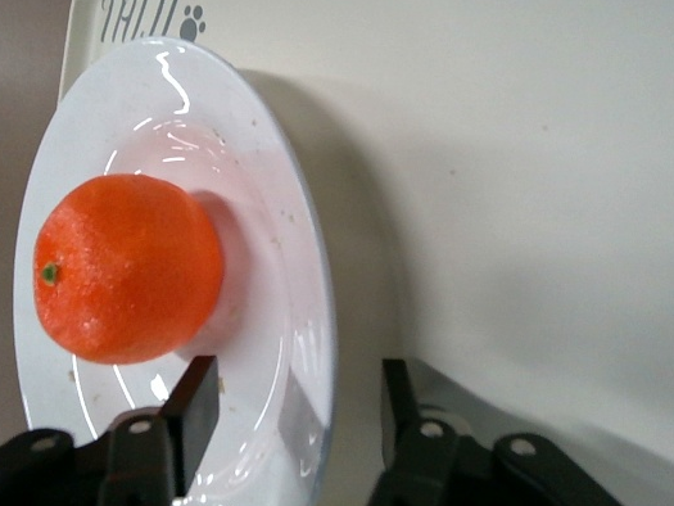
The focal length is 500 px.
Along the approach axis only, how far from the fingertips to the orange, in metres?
0.011 m
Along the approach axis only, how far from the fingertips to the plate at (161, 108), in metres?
0.051 m
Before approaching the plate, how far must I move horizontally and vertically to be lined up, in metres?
Left 0.060 m, then up 0.094 m
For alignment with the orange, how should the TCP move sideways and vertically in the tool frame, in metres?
Left 0.060 m, then up 0.042 m
